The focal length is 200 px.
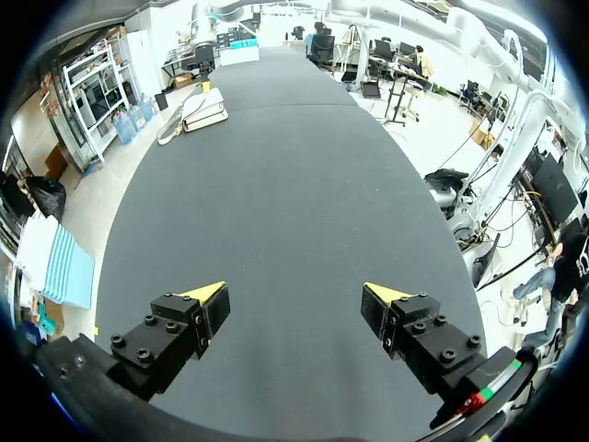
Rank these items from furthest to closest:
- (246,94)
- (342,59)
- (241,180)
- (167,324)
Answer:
(342,59) → (246,94) → (241,180) → (167,324)

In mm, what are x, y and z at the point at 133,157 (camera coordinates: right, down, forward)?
(-2185, -841, 1885)

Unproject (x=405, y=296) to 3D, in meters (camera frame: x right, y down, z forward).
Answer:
(0.054, 0.038, 0.079)

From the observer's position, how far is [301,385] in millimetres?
172

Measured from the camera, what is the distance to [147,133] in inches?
88.53

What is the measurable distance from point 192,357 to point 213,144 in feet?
1.560

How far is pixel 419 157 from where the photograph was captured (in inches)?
65.32

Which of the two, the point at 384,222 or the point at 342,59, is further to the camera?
the point at 342,59

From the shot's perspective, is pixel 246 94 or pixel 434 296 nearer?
pixel 434 296

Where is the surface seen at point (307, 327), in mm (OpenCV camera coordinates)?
(17, 134, 216)

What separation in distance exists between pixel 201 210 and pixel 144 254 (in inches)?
5.33

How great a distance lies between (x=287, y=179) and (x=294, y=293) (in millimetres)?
207

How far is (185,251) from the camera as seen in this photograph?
0.272 metres

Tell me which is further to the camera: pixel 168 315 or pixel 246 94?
pixel 246 94

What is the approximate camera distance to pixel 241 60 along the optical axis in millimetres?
1162

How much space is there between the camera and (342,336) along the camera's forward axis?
8.19 inches

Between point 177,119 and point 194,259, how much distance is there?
595 millimetres

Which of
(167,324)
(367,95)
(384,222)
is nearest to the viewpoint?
(167,324)

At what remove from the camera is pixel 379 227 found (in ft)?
0.976

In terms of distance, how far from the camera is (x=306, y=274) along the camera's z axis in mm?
256

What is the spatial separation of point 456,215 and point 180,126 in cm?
146.7

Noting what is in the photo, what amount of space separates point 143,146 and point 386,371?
320.1cm

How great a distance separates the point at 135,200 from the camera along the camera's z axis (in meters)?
0.337
